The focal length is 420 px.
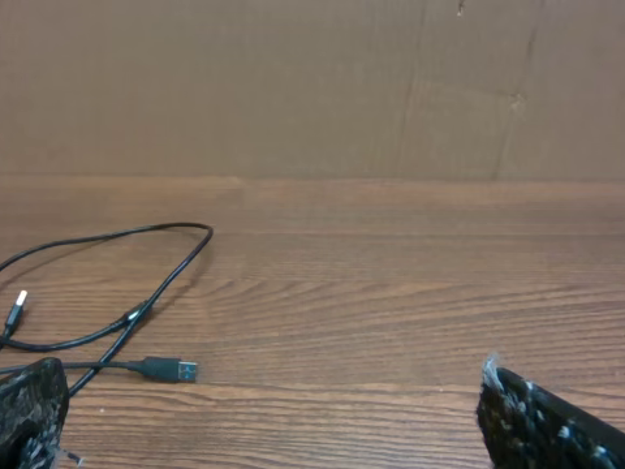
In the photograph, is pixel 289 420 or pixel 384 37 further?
pixel 384 37

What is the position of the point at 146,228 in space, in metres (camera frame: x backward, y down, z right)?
(-0.473, -0.007, -0.191)

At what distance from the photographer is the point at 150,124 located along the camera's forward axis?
0.579m

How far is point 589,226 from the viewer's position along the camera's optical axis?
1.740 feet

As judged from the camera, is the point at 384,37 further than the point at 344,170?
No

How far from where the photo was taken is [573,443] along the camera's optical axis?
0.070 metres

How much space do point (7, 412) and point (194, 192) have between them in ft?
1.691

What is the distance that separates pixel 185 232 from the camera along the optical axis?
47.3 cm

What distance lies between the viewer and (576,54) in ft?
1.865

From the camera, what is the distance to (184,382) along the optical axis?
0.295 meters

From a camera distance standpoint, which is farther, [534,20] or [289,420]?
[534,20]

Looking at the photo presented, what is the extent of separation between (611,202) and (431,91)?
0.917ft

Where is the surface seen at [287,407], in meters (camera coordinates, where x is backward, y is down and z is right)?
(-0.284, 0.116, -0.017)

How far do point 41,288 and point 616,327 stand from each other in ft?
1.669

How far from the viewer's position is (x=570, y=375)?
1.062 feet

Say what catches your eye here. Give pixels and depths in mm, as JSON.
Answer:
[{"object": "plug", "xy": [175, 371], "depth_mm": 293}, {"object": "brown cardboard wall", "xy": [317, 78], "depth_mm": 563}]

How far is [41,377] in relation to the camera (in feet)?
0.264

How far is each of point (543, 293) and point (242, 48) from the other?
1.455 feet
